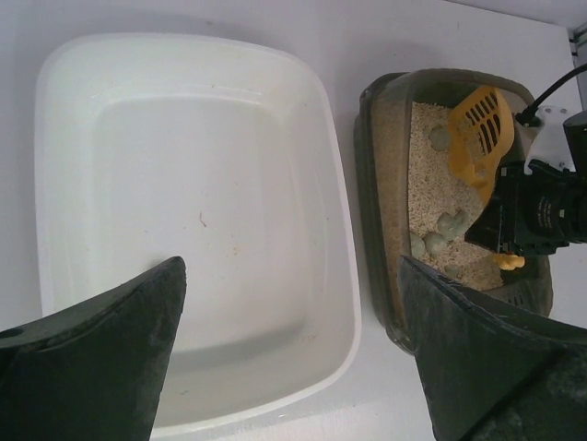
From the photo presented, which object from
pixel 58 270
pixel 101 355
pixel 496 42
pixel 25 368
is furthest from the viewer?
pixel 496 42

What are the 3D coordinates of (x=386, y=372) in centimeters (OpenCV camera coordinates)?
(11.9, 19.3, 45.4)

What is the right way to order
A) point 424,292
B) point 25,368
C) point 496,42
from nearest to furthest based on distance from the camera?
point 25,368 → point 424,292 → point 496,42

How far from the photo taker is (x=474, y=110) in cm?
46.2

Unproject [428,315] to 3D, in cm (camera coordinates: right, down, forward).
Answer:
(4.4, 3.1, 11.6)

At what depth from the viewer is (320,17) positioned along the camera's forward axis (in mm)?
510

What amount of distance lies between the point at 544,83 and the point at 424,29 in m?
0.271

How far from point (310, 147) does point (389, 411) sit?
0.343 m

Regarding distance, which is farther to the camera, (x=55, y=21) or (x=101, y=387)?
(x=55, y=21)

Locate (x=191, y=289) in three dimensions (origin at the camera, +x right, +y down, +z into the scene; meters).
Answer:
(-0.111, 0.074, 0.388)

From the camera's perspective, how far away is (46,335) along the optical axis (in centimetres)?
7.3

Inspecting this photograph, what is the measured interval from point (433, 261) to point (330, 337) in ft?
0.620

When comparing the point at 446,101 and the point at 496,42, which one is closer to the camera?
the point at 446,101

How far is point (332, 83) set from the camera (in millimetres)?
496

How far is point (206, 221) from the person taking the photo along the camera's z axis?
1.329ft

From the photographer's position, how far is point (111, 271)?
363 millimetres

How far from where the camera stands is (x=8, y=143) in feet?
1.160

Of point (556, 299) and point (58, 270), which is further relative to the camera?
point (556, 299)

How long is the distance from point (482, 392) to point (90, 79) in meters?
0.410

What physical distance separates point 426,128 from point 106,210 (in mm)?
426

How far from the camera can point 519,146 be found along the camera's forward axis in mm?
433

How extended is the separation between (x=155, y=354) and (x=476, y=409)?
9.5 centimetres

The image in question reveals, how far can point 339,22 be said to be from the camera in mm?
521
